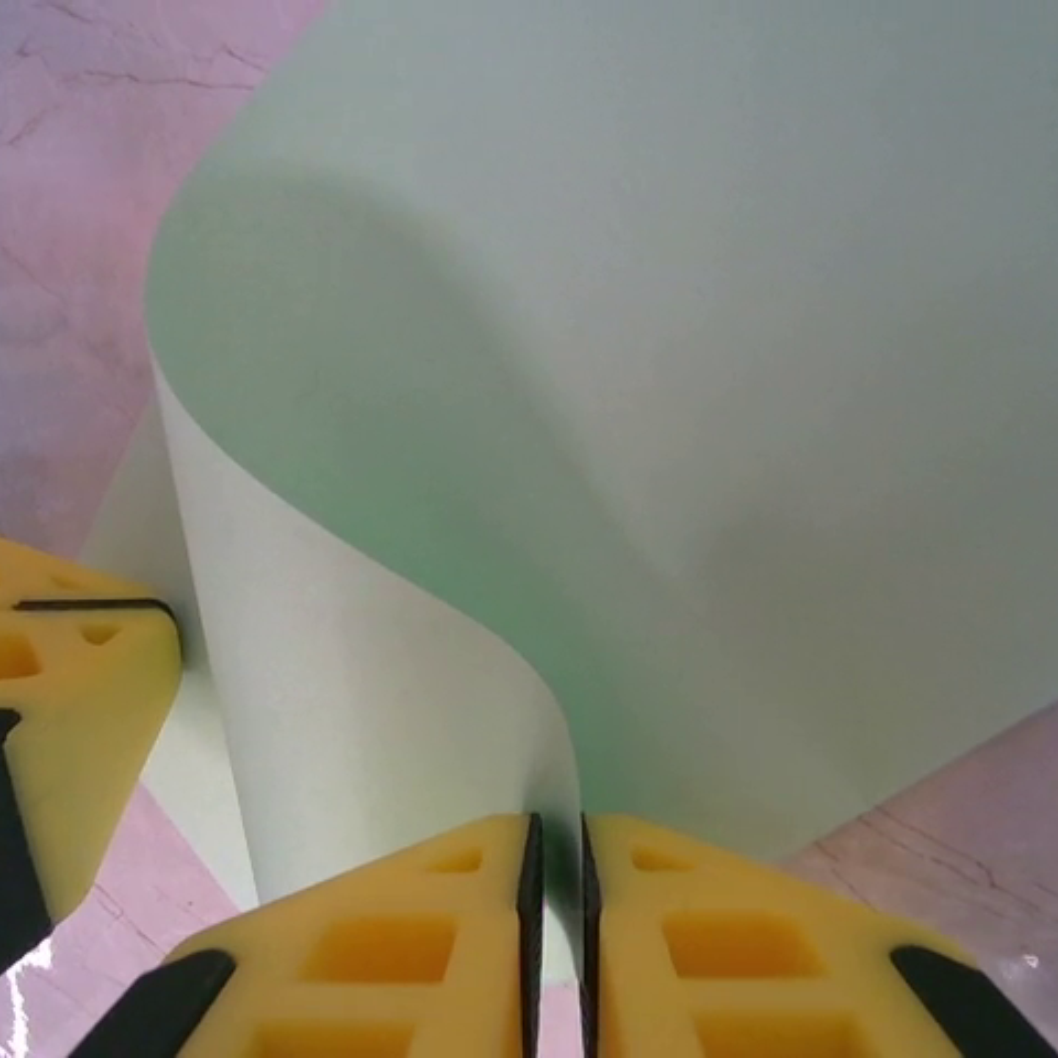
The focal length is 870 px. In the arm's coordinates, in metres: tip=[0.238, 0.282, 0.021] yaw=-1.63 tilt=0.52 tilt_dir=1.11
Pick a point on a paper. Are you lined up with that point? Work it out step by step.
Paper: pixel (781, 364)
Going straight down, the gripper lands at: (563, 850)
Gap right in the picture ≈ 0.019 m
Gap up in the picture ≈ 0.052 m
Picture right, in the arm's axes = (cos(yaw), sin(yaw)) = (cos(-1.63), sin(-1.63)) = (-0.059, -0.998)
Picture up, in the arm's axes = (-sin(yaw), cos(yaw)) = (0.998, -0.059)
Move = gap right · picture right + gap up · picture up = 0.019 · (-0.059, -0.998) + 0.052 · (0.998, -0.059) = (0.051, -0.022) m
Goal = tip + move = (0.238, 0.282) + (0.051, -0.022) = (0.289, 0.260) m
Distance to move = √(0.051² + (-0.022)²) = 0.056 m
Lined up (within 0.02 m)? 0.056 ≥ 0.02, so no
